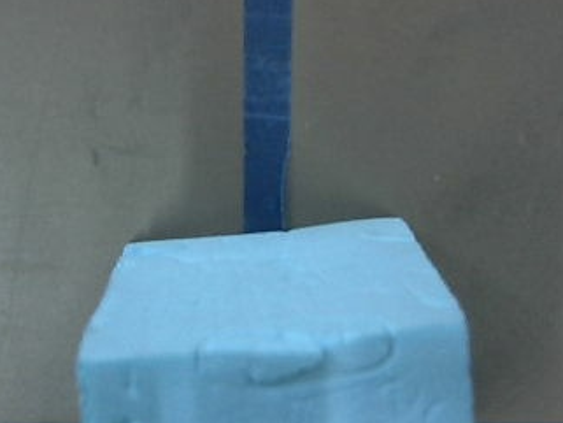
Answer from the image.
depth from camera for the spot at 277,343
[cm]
12.4 cm

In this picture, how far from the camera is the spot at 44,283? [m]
0.181 m

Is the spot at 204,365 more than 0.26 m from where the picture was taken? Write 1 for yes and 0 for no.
0

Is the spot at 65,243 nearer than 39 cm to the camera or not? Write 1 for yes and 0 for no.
1

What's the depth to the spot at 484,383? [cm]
19.1 cm

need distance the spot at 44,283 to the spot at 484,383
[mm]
102 mm

